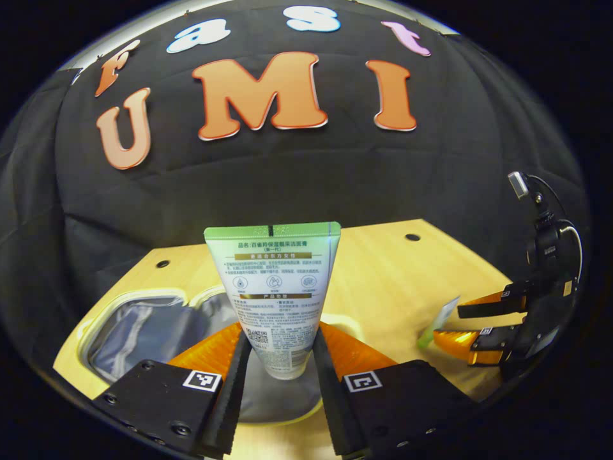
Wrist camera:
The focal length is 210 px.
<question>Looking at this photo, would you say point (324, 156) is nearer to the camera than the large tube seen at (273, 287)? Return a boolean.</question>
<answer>false</answer>
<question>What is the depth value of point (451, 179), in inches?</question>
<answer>~23.2 in</answer>
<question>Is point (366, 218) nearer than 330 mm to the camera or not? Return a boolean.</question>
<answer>false</answer>
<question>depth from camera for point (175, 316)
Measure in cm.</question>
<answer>~27.9 cm</answer>
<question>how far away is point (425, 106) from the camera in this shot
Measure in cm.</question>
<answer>~49.7 cm</answer>
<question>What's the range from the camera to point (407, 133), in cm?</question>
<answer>~55.3 cm</answer>
